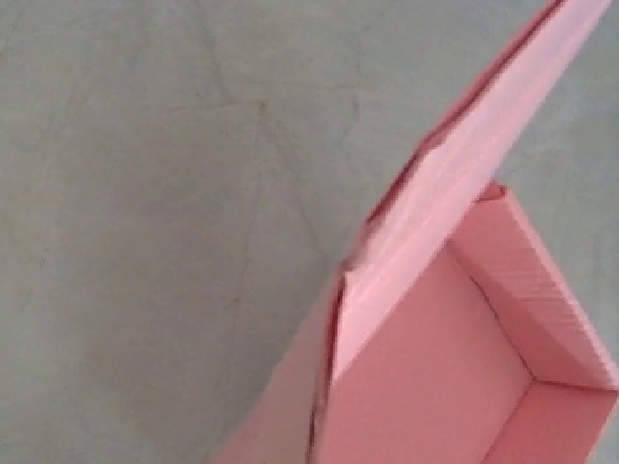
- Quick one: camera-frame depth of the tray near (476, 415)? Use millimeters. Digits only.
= 273
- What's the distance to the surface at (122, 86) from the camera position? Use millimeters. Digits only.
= 278
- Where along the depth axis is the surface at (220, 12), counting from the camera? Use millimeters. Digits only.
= 315
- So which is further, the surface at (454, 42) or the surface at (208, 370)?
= surface at (454, 42)
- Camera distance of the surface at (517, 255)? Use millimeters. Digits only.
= 250
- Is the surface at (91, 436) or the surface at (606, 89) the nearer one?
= surface at (91, 436)
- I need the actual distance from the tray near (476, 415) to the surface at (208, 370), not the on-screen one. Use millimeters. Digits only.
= 113
